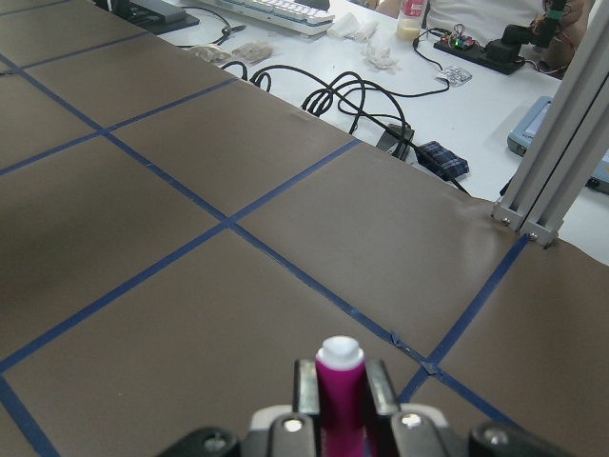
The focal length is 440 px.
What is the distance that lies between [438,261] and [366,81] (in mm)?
406

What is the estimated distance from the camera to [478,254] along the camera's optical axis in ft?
1.536

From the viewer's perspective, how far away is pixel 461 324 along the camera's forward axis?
40.3 cm

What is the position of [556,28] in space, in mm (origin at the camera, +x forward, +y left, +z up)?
(1023, -581, 466)

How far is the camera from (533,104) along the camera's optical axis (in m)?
0.885

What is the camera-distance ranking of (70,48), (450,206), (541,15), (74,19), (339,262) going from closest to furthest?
(339,262) → (450,206) → (70,48) → (74,19) → (541,15)

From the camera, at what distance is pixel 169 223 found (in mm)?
466

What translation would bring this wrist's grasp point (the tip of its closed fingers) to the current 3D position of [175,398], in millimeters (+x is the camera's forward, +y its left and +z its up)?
(174, 111, -71)

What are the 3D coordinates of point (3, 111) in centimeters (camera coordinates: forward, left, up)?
(59.0, 40.7, 15.7)

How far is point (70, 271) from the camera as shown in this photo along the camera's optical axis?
411mm

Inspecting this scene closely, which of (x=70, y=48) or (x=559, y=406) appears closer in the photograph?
(x=559, y=406)

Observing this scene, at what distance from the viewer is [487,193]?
662 mm

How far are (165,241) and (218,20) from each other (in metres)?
0.822

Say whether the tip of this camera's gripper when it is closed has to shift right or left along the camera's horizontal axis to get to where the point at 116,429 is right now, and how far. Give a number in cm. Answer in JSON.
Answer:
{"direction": "left", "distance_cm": 14.7}

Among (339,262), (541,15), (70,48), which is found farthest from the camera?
(541,15)

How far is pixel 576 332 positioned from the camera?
15.97 inches

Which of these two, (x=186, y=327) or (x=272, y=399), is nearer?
(x=272, y=399)

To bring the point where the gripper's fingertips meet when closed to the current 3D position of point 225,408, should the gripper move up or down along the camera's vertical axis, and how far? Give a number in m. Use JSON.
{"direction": "down", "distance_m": 0.077}

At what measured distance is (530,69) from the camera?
1010 mm

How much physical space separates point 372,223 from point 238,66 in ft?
1.796

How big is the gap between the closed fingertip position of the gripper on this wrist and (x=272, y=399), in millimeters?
197

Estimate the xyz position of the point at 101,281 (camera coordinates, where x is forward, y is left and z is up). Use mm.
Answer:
(406, 188, -48)

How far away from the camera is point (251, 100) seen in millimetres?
663

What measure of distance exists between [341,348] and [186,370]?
244 millimetres

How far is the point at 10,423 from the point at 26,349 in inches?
2.34

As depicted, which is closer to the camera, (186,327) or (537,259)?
(186,327)

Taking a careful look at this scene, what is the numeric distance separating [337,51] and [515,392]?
2.738 feet
